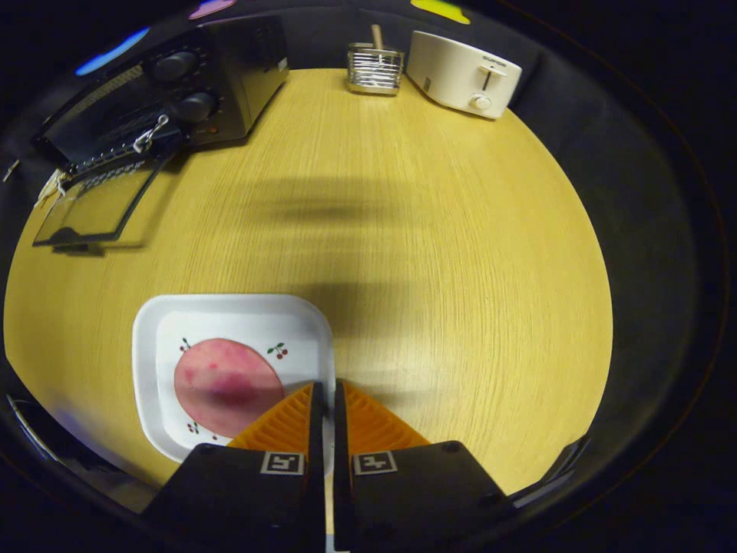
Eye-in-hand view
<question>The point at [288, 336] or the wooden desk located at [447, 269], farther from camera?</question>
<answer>wooden desk located at [447, 269]</answer>
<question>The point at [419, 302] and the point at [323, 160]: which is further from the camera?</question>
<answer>point at [323, 160]</answer>
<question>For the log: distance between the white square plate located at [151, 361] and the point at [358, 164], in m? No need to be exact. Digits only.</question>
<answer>0.27</answer>
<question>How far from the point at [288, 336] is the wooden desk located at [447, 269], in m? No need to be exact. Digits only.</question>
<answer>0.12</answer>
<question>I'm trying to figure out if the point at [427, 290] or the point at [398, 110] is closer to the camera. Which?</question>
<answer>point at [427, 290]</answer>
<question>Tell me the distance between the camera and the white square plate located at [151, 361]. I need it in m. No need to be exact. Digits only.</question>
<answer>0.12</answer>
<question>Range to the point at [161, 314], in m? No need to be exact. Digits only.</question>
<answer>0.14</answer>
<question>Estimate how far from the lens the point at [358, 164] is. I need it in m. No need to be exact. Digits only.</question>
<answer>0.22</answer>
